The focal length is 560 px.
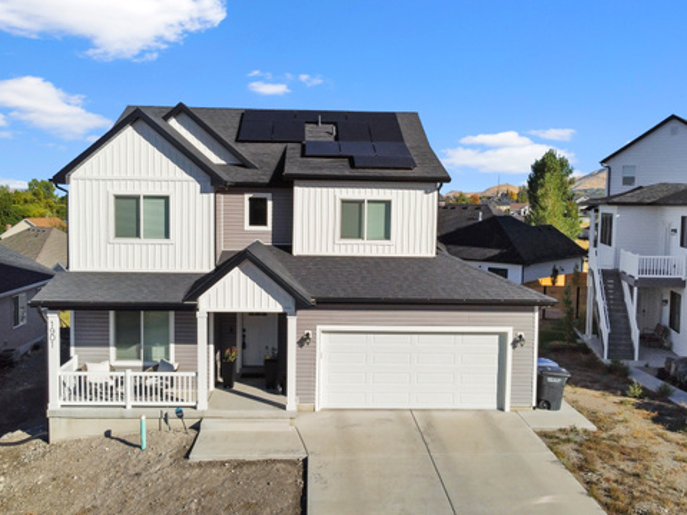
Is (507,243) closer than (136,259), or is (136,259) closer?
(136,259)

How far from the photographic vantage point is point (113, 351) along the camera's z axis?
45.8 feet

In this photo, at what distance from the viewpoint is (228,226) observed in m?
15.6

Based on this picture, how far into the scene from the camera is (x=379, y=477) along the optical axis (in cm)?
1032

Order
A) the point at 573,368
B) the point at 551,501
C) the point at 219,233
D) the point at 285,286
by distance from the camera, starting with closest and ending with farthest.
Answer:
1. the point at 551,501
2. the point at 285,286
3. the point at 219,233
4. the point at 573,368

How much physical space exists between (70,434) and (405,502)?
767 centimetres

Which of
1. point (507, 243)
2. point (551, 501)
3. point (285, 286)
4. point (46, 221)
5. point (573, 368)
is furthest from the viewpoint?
point (46, 221)

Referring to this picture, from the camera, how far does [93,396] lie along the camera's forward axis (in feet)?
42.2

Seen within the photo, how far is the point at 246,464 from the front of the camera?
427 inches

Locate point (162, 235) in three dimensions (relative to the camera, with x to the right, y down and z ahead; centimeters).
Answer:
(-462, -57, 1428)

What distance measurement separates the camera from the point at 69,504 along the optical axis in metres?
9.86

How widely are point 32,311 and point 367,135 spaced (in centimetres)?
1684

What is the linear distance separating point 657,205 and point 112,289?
19.2m

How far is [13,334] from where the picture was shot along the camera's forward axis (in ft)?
73.9

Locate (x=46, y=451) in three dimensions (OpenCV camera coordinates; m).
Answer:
(-6.32, 4.13, 11.88)

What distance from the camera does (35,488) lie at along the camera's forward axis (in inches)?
412

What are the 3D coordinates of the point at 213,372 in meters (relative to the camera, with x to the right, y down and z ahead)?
(-3.30, 2.93, 14.26)

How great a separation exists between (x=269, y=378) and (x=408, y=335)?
3.63 metres

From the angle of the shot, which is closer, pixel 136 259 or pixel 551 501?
pixel 551 501

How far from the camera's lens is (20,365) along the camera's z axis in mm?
21110

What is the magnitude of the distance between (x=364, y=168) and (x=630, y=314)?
12.1m

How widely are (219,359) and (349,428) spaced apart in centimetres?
421

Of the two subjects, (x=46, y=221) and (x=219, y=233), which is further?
(x=46, y=221)
